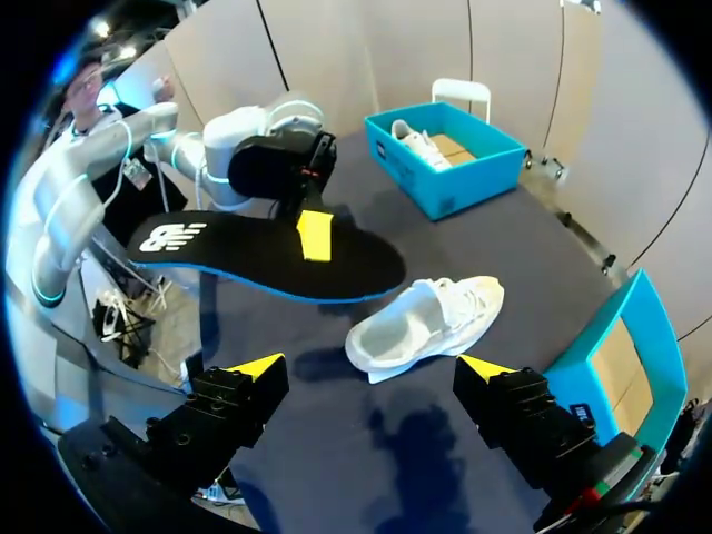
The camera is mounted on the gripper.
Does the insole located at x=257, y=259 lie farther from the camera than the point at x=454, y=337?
no
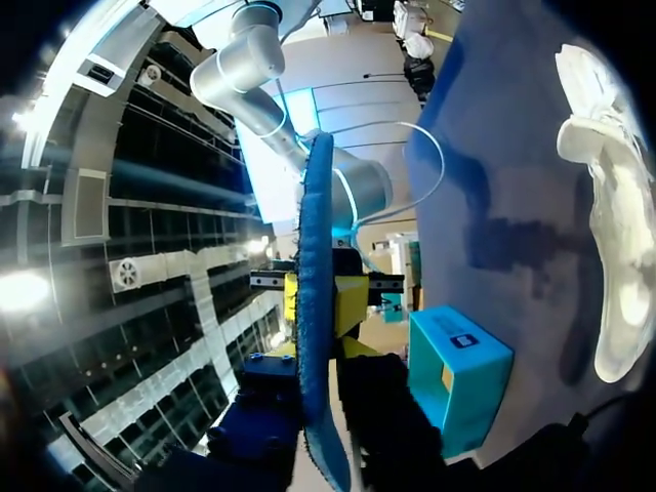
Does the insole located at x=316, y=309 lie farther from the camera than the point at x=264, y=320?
no
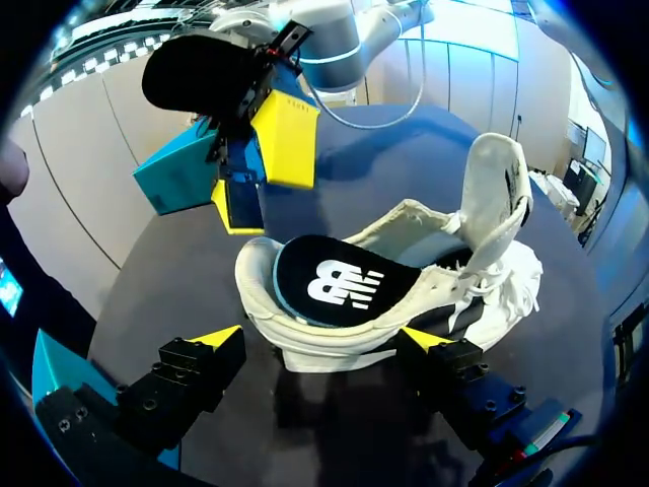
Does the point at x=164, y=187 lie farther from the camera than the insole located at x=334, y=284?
yes
